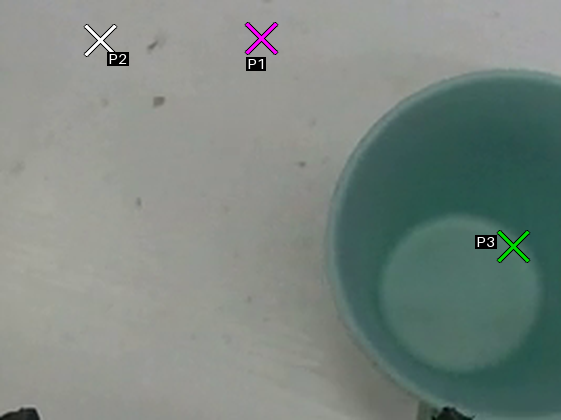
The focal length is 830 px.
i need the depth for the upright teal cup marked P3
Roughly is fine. 34 centimeters
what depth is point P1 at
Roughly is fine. 38 centimeters
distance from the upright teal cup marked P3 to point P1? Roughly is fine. 14 centimeters
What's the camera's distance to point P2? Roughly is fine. 38 centimeters
